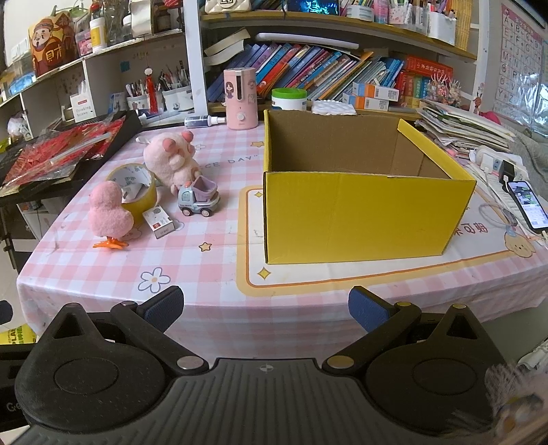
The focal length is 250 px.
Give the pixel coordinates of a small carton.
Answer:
(158, 223)

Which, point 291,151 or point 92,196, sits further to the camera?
point 291,151

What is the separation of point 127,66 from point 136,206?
0.880 m

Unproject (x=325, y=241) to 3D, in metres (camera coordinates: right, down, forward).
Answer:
(0.065, 0.014, 0.270)

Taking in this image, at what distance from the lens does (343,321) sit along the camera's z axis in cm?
27.0

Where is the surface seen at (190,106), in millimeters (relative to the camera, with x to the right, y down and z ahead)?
(-265, -437, 830)

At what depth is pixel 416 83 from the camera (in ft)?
2.316

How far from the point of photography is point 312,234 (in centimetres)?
26.3

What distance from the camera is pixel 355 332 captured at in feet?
0.930

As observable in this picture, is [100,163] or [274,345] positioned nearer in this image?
[274,345]

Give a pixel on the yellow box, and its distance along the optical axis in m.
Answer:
(360, 219), 0.248 m

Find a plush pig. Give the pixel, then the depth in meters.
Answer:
[171, 160], 0.358 meters

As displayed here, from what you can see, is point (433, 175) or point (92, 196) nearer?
point (92, 196)

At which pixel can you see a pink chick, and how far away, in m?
(108, 213), 0.287 m

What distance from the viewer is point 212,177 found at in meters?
0.455

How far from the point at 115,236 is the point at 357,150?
0.408m

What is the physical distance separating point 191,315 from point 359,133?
15.00 inches

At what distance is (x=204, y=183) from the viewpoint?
0.369 metres

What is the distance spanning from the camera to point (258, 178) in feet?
1.462

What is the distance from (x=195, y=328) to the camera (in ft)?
0.900

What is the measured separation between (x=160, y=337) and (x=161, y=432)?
0.037 m

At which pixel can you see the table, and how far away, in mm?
(219, 284), 276 mm

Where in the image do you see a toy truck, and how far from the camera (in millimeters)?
(199,201), 359 millimeters
